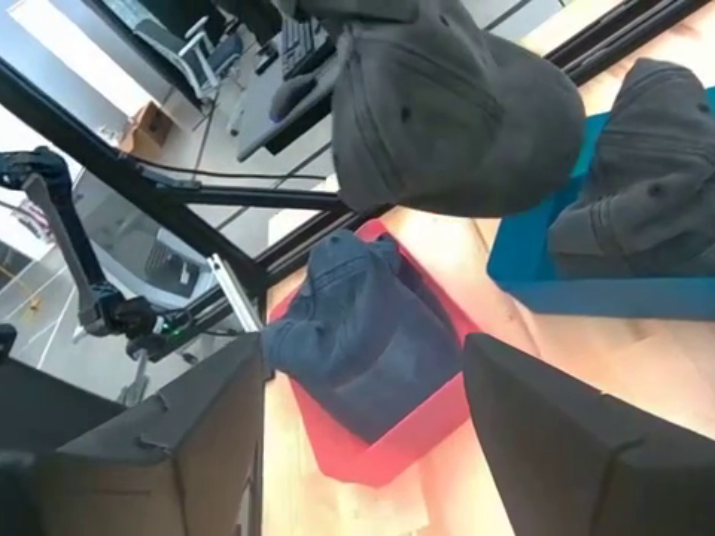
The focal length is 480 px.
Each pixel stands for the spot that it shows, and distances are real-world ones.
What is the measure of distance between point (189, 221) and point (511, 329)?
45.4cm

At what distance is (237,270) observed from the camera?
737 mm

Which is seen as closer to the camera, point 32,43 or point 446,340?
point 446,340

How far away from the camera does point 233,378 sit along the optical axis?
0.077 m

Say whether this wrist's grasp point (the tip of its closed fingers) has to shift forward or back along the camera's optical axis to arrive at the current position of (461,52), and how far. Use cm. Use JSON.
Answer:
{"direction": "forward", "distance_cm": 18.6}

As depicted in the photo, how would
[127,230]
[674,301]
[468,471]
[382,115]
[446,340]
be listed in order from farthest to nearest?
[127,230]
[446,340]
[468,471]
[674,301]
[382,115]

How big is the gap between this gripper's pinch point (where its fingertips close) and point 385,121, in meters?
0.213

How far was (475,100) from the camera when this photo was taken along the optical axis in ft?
0.987

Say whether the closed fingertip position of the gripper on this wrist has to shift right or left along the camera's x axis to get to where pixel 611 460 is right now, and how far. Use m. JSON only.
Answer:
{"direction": "right", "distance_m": 0.029}

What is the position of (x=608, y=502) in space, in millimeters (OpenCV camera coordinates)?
(32, 30, 63)

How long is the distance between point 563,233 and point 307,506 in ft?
1.183

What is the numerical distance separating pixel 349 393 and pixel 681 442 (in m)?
0.414

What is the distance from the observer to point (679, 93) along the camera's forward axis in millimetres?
362

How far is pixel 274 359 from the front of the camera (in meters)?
0.483

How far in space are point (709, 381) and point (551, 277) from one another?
0.150 meters

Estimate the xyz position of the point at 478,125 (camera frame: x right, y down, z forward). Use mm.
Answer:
(75, -88, 306)

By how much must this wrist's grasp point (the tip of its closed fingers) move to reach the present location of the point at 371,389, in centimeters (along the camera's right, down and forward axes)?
(1.0, 9.4, 34.4)

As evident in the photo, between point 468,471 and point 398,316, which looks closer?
point 468,471

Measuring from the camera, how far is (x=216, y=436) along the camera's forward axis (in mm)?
68

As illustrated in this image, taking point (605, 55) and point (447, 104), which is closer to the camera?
point (447, 104)

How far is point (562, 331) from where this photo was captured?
0.436 meters

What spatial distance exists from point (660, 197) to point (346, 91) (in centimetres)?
21.9

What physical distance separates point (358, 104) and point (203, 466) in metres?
0.267

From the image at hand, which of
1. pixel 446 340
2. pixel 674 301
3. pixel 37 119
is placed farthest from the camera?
pixel 37 119

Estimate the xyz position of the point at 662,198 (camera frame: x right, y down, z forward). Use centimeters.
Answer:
(20.1, -4.6, 33.3)

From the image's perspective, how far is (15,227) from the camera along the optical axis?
154.89 inches

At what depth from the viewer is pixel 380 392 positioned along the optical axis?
0.450 meters
